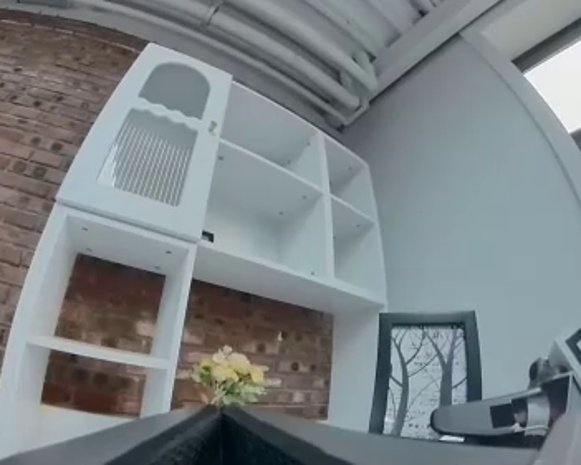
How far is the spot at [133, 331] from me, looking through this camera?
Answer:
56.7 centimeters, roughly.
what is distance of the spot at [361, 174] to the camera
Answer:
It's 116.0 centimeters away.
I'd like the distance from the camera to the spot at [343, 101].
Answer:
Roughly 152.0 centimeters from the viewpoint.
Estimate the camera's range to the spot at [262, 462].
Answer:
The camera is 6.5 centimeters from the spot at [262, 462].
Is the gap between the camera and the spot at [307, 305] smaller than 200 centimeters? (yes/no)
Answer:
Yes
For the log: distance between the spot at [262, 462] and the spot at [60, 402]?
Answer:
Close to 71.9 centimeters.
